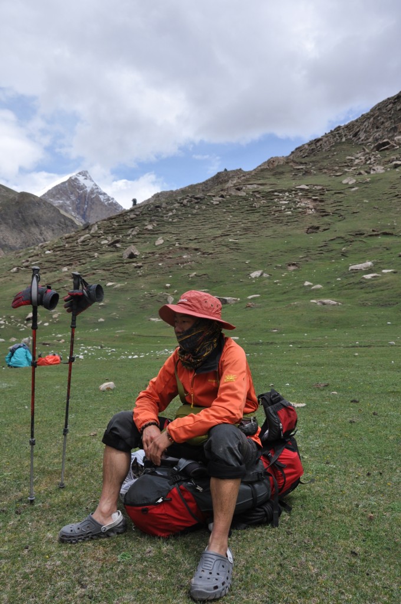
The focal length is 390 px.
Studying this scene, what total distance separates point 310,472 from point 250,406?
5.88 feet

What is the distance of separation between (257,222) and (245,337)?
3883 centimetres

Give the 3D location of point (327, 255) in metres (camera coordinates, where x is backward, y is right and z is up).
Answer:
(-45.19, 14.88, 5.42)

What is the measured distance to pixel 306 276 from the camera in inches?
1567

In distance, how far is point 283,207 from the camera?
208 feet

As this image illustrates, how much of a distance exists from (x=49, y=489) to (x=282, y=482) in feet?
9.95

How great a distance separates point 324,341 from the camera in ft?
69.4

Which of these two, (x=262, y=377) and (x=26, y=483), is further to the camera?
(x=262, y=377)

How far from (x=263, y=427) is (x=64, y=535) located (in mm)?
2540

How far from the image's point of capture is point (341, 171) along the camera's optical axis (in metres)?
78.7

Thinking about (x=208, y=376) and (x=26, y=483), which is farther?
(x=26, y=483)

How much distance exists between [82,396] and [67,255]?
171 ft

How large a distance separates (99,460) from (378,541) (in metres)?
4.08

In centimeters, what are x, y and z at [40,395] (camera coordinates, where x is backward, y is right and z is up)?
(-1173, -485, -284)

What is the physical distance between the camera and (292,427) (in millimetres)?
4691

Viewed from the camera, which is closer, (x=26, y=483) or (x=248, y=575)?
(x=248, y=575)

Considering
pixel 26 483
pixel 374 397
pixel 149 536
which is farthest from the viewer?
pixel 374 397

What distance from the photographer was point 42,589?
3.15m

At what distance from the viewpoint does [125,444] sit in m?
4.17

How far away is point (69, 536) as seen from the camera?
3.84 metres

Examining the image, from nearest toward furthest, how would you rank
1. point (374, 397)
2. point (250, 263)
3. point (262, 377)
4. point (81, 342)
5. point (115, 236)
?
point (374, 397), point (262, 377), point (81, 342), point (250, 263), point (115, 236)

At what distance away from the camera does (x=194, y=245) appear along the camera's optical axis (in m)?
55.2

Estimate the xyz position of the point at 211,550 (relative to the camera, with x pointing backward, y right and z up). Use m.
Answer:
(-3.38, 0.10, -2.17)
